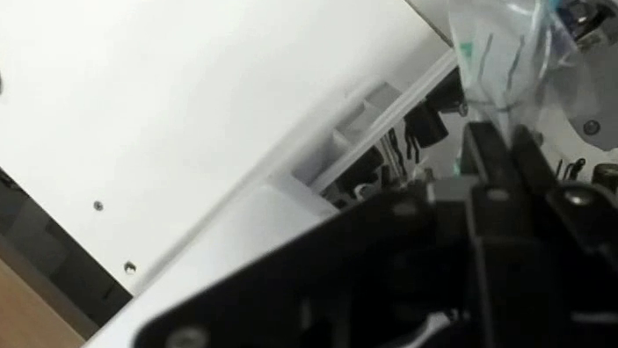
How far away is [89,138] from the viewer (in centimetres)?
41.8

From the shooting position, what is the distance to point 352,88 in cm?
35.3

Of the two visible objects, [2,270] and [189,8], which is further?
[2,270]

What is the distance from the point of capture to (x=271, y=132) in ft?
1.235

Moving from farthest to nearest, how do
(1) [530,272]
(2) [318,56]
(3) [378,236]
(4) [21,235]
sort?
(4) [21,235]
(2) [318,56]
(3) [378,236]
(1) [530,272]

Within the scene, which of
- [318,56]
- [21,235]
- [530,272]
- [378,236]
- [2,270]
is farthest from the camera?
[21,235]

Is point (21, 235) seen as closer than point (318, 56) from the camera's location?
No

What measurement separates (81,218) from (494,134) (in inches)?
13.82

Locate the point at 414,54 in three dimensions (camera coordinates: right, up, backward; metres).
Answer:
(0.056, 0.063, -0.338)

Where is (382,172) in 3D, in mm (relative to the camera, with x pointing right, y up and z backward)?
(29, 1, -248)

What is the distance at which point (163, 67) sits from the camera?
38.6cm

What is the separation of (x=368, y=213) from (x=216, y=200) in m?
0.292

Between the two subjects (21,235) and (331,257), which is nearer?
(331,257)

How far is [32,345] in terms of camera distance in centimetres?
61.1

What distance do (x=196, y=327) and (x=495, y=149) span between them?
86 mm

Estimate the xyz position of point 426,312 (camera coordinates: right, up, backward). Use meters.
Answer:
(0.023, -0.026, -0.123)

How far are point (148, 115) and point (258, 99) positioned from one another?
2.95 inches

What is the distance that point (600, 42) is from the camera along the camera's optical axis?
0.666 ft

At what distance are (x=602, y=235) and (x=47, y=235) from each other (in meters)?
1.268

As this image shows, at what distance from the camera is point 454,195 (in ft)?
0.417

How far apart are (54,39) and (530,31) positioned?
0.334m

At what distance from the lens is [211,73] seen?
377mm

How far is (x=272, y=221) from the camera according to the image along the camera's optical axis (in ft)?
0.686
